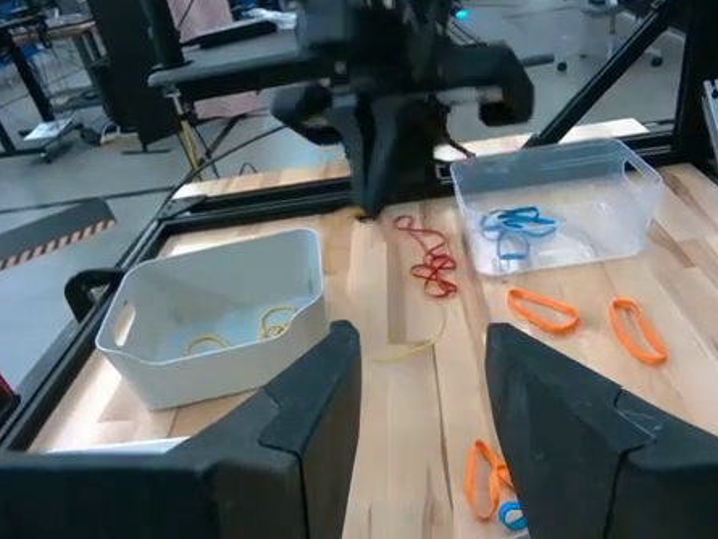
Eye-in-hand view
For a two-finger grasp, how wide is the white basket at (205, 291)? That'd be about 190 mm.
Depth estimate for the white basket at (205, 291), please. Roughly 552 mm from the viewpoint.
